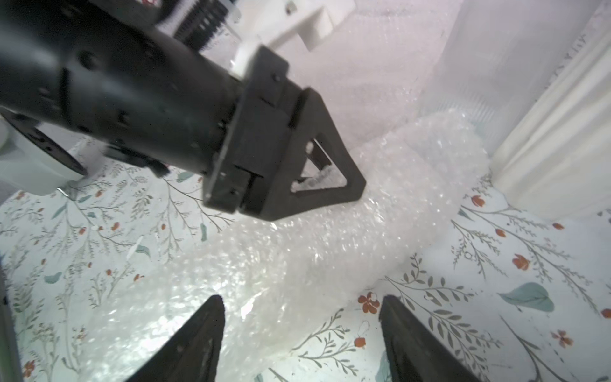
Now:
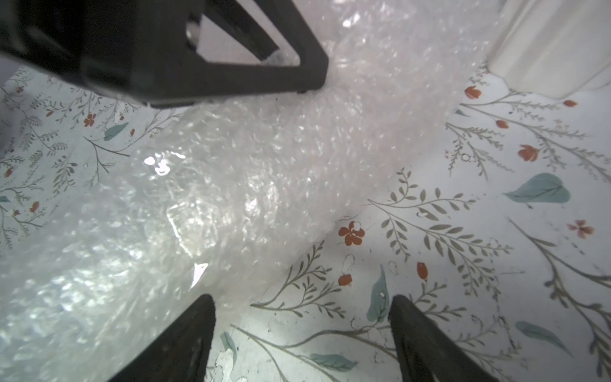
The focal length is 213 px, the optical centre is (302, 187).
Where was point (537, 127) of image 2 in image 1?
[529, 241]
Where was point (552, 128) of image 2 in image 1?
[542, 244]
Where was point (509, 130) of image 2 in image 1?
[505, 239]
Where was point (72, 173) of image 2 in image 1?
[147, 204]
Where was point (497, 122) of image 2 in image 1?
[496, 230]
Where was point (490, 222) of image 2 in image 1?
[485, 316]
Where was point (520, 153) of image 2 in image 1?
[514, 261]
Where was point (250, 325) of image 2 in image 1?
[278, 366]
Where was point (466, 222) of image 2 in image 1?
[464, 313]
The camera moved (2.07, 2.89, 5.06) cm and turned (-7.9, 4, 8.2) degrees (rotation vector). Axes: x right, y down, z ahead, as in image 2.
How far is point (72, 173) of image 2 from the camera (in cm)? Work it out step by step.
Same point in image 1: (147, 204)
Lens distortion: small
Without the rotation = (147, 204) rotated by (7.9, -4, -8.2) degrees = (127, 199)
Parallax in x = 127 - 72 = 55 px
Pixels from centre = 127 - 302 = -175 px
Depth = (focal length × move right - pixels from centre × move ahead) / parallax = (213 × 2.07 - (-175) × 5.06) / 55 = (440.91 - (-885.5)) / 55 = 1326.41 / 55 = 24.1 cm
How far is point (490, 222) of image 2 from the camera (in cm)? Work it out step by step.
Same point in image 1: (485, 316)
Lens distortion: small, but non-square pixels can throw off triangulation
Estimated depth ≈ 13.8 cm
